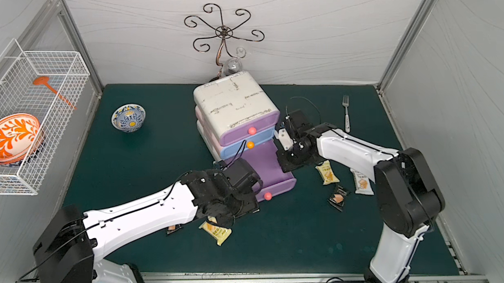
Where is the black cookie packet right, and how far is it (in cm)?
(337, 200), 90.9 cm
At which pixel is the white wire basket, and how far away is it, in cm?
(18, 115), 64.0 cm
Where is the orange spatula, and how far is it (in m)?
(42, 80), 0.794 m
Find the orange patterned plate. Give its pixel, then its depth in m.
(14, 138), 0.652 m
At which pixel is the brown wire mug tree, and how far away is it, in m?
(226, 35), 0.943 m
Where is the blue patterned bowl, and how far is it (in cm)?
(128, 118), 110.3 cm
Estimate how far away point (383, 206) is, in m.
0.531
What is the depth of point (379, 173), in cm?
50.7
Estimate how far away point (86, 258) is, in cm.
39.8
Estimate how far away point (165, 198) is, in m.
0.508
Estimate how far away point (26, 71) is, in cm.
77.4
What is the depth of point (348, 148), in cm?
61.8
